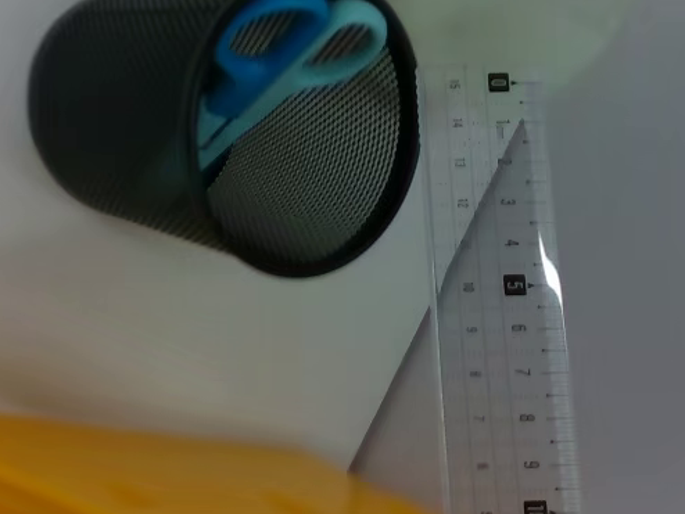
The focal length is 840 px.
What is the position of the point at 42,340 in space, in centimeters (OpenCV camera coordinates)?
(-10.7, 3.0, 29.6)

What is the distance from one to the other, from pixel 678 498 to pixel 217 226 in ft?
0.717

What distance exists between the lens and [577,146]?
432mm

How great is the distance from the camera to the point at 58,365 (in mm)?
302

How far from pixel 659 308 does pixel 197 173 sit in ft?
0.769

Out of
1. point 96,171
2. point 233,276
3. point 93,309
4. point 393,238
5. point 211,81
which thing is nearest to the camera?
point 211,81

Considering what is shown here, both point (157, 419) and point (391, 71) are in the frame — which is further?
point (157, 419)

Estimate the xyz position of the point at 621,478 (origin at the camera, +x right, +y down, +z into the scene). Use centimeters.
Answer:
(11.3, 9.0, 34.6)

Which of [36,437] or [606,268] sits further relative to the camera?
[606,268]

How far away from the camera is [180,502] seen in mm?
226

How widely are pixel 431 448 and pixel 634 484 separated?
0.330 feet

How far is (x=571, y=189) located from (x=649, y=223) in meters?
0.047

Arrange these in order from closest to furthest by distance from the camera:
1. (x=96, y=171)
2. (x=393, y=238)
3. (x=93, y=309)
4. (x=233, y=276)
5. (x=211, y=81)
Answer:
1. (x=211, y=81)
2. (x=96, y=171)
3. (x=93, y=309)
4. (x=233, y=276)
5. (x=393, y=238)

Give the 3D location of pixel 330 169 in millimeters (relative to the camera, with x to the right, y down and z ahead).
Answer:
(-4, -27, 261)

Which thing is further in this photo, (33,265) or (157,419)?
(157,419)

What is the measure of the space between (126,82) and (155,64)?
1.6 cm

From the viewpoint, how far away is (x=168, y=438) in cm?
33.5

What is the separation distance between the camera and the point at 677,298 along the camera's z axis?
0.364 m

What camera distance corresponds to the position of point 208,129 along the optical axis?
0.243m

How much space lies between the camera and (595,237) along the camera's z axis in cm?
40.3

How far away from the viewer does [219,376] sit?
1.157ft

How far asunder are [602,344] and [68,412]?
22.8 cm

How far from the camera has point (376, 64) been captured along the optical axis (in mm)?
252
